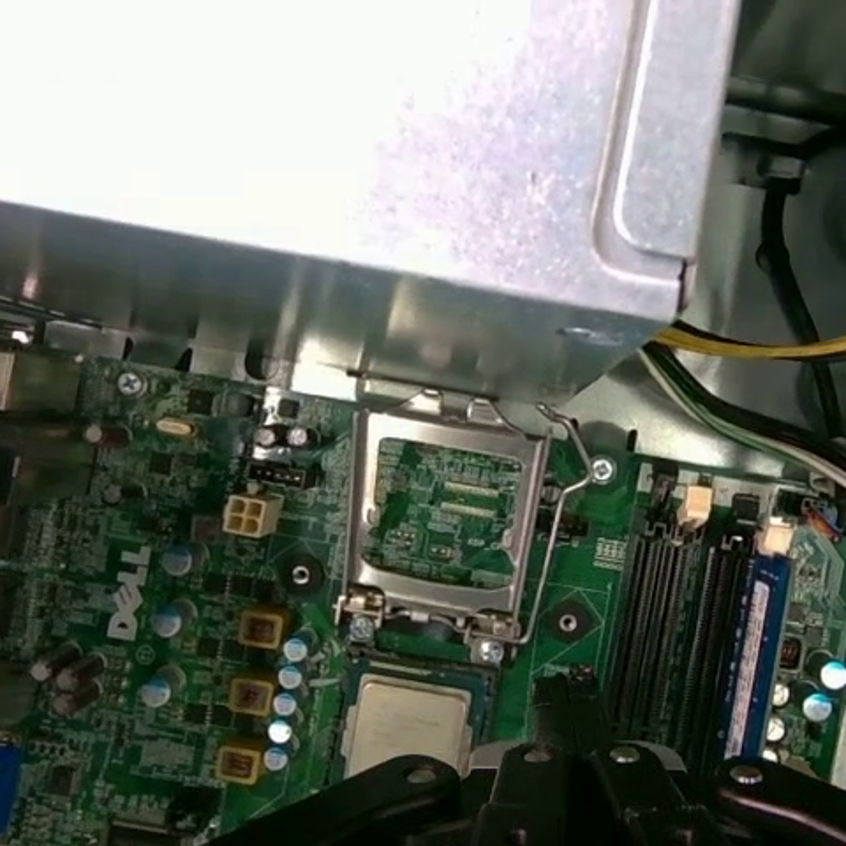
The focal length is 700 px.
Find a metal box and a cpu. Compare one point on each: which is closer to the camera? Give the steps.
Metal box: at (318, 159), depth ≈ 5.3 cm
Cpu: at (413, 719), depth ≈ 18.7 cm
Comparison: 5.3 < 18.7
Answer: metal box
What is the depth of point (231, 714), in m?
0.192
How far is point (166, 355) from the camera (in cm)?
20.0
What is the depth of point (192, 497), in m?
0.193
